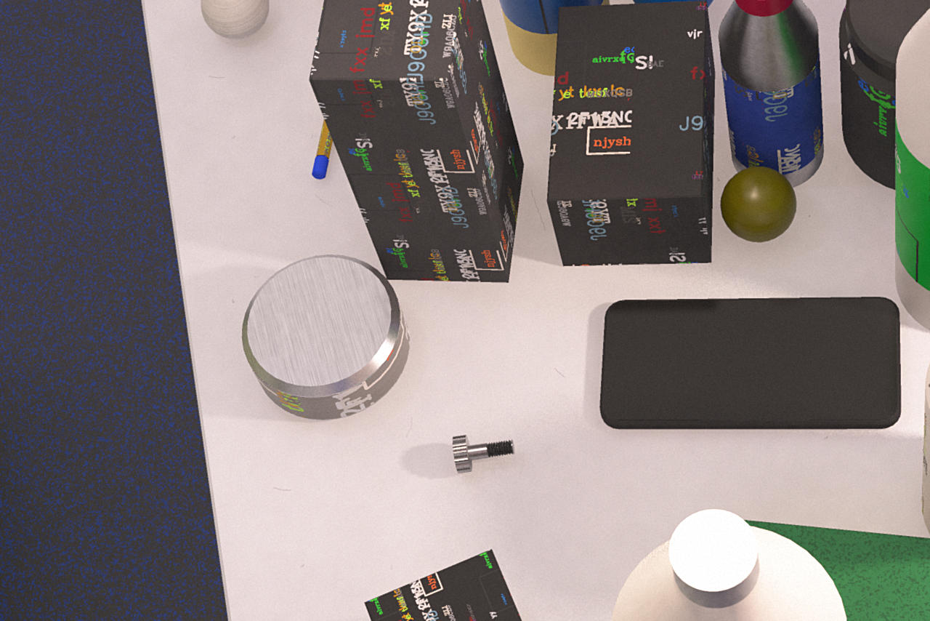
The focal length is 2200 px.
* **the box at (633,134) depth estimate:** 113.3cm
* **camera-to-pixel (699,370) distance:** 112.7cm
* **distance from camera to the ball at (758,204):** 113.6cm
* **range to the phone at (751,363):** 112.3cm
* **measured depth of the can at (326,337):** 114.2cm
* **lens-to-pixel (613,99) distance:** 114.6cm
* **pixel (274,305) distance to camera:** 115.7cm
